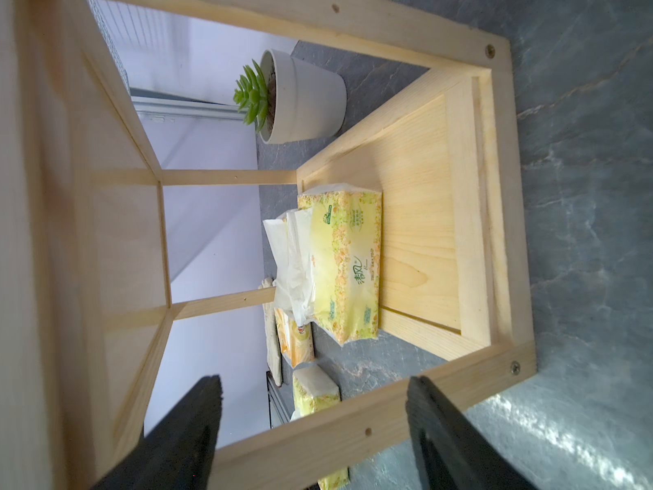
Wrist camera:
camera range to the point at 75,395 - 0.081 m
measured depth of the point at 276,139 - 0.308 m
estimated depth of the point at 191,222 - 0.715 m
